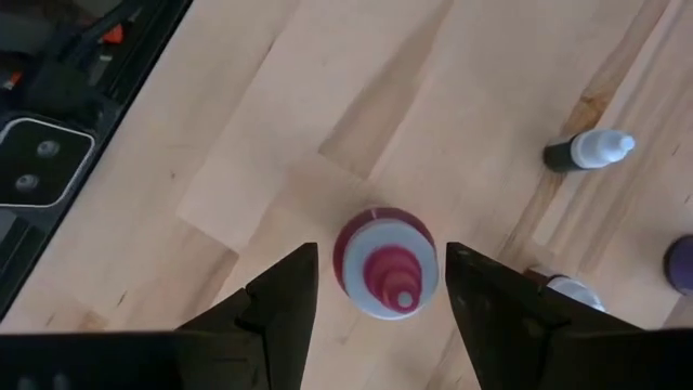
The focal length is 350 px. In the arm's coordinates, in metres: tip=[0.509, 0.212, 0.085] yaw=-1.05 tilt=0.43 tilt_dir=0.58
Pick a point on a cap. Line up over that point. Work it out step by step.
Cap: at (387, 263)
Going straight down, the gripper lands at: (388, 257)
Error right in the picture ≈ -0.002 m
Error up in the picture ≈ 0.000 m
Picture right, in the arm's axes = (cos(yaw), sin(yaw)) = (cos(-1.05), sin(-1.05)) = (0.498, -0.867)
Picture up, in the arm's axes = (-sin(yaw), cos(yaw)) = (0.867, 0.498)
Move = error right * picture right + error up * picture up = -0.002 * (0.498, -0.867) + 0.000 * (0.867, 0.498) = (-0.001, 0.002) m
Goal = tip + move = (0.509, 0.212) + (-0.001, 0.002) = (0.508, 0.214) m
Distance to move = sqrt((-0.001)^2 + 0.002^2) = 0.002 m
Lined up to begin with (within 0.02 m)? 0.002 < 0.02, so yes
